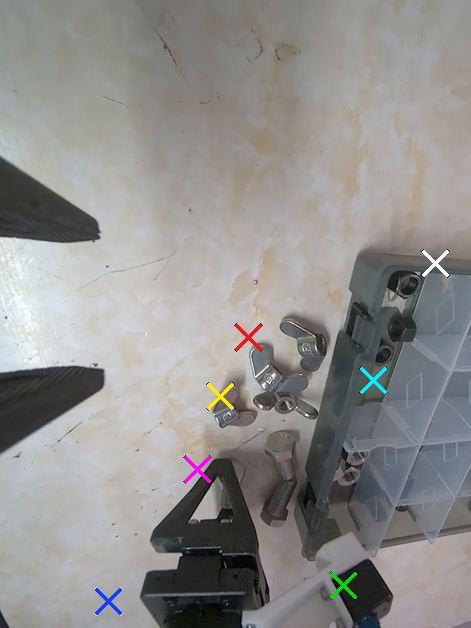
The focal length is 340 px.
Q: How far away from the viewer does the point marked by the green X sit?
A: About 24.3 cm
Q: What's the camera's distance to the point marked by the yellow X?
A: About 27.0 cm
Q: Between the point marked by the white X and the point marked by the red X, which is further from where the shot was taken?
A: The point marked by the red X
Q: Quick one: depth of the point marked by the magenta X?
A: About 32.6 cm
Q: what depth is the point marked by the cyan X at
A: About 31.2 cm
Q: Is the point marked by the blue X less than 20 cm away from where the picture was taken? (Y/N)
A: N
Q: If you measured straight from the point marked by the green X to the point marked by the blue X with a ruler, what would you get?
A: About 26.2 cm
